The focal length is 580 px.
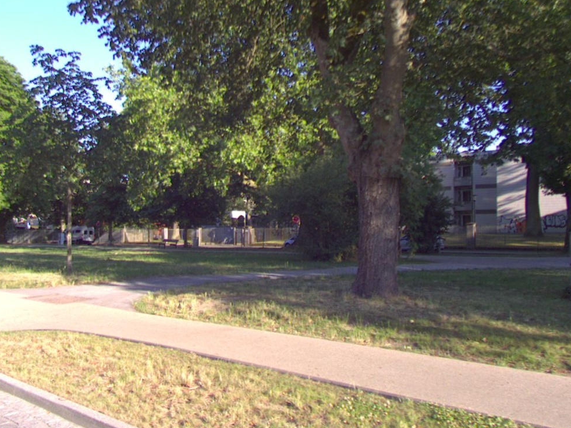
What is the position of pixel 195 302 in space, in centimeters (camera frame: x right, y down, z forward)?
(-157, 150, 996)

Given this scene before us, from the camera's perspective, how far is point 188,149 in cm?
2807

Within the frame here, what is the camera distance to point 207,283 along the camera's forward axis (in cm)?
1396

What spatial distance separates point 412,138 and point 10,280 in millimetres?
11388

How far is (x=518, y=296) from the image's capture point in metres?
10.3

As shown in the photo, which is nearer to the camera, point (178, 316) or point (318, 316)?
point (318, 316)

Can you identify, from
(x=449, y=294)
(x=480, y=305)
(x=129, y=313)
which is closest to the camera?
(x=480, y=305)

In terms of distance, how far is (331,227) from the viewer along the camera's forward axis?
2267 centimetres

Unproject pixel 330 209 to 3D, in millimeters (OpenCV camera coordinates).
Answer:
(1558, -139, 21482)

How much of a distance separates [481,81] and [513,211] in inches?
2290

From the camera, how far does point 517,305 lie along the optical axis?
9131 mm

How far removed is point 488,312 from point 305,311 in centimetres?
241

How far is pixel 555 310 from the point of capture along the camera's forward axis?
27.7 ft

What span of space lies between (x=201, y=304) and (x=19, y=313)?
3197mm

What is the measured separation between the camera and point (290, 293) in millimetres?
10146

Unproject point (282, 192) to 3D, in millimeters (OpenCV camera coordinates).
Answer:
(-155, -770, 21606)

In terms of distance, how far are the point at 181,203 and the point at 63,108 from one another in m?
27.3

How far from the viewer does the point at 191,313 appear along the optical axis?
942 centimetres

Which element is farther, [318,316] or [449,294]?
[449,294]

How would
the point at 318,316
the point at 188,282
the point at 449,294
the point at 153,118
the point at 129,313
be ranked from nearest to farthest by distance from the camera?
the point at 318,316 → the point at 129,313 → the point at 449,294 → the point at 188,282 → the point at 153,118

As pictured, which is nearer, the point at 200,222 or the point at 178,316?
the point at 178,316

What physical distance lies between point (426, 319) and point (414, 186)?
238 centimetres

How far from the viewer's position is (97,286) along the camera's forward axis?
13.7 m
